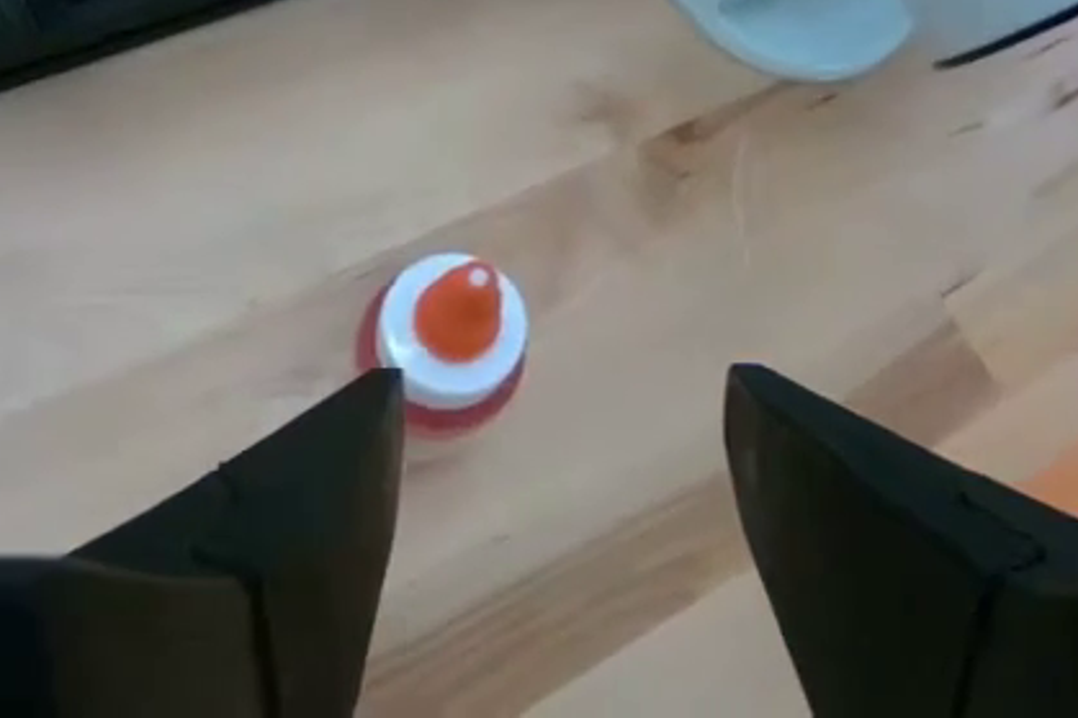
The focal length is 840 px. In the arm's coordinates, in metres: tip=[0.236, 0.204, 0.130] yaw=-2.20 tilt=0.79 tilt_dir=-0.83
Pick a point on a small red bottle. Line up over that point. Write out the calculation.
Small red bottle: at (443, 343)
Where the gripper would land: (432, 534)
Gap right in the image ≈ -0.012 m
Gap up in the image ≈ 0.022 m
Image right, in the arm's axes = (cos(yaw), sin(yaw)) = (cos(-2.20), sin(-2.20)) = (-0.589, -0.808)
Image up, in the arm's axes = (-sin(yaw), cos(yaw)) = (0.808, -0.589)
Move = gap right × image right + gap up × image up = -0.012 × (-0.589, -0.808) + 0.022 × (0.808, -0.589) = (0.025, -0.003) m
Target = tip + move = (0.236, 0.204) + (0.025, -0.003) = (0.261, 0.201) m
Distance to move = √(0.025² + (-0.003)²) = 0.025 m
Already lined up (within 0.02 m)? 0.025 ≥ 0.02, so no
